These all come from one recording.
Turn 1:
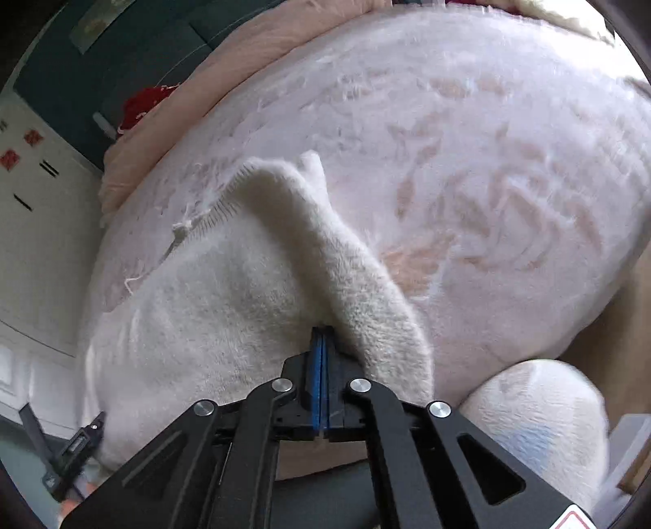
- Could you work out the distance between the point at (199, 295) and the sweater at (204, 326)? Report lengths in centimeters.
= 2.4
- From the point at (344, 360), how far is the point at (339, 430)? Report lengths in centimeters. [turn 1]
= 3.5
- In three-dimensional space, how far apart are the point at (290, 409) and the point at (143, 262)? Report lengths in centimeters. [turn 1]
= 41.9
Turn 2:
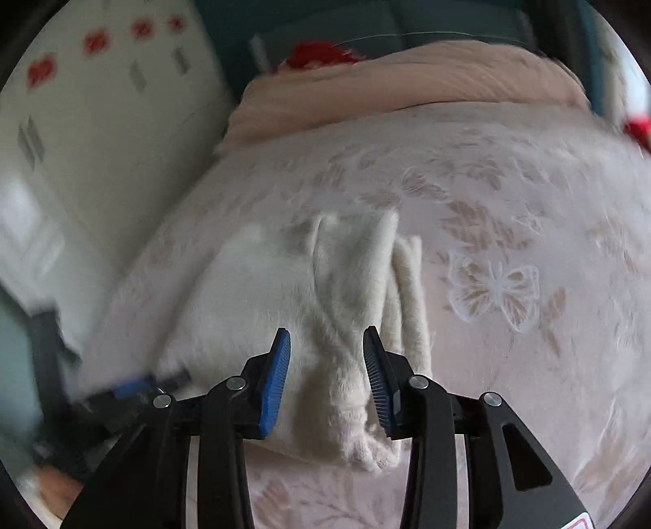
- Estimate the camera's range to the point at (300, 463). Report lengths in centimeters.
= 17.6
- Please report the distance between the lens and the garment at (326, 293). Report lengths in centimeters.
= 20.8
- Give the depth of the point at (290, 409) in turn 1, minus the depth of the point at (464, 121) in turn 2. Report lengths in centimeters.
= -47.4
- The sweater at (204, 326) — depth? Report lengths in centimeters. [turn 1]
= 15.9
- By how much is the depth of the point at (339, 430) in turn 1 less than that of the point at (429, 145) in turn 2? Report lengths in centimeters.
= 41.7
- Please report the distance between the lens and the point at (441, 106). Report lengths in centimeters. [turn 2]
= 66.0
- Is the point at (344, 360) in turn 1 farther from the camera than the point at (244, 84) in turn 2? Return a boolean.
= false
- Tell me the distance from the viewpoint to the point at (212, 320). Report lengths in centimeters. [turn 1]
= 15.7
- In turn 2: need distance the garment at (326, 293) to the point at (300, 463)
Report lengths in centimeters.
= 15.6
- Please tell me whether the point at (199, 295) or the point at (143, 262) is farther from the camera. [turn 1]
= point at (143, 262)
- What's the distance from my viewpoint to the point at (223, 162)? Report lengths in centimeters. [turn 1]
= 35.1
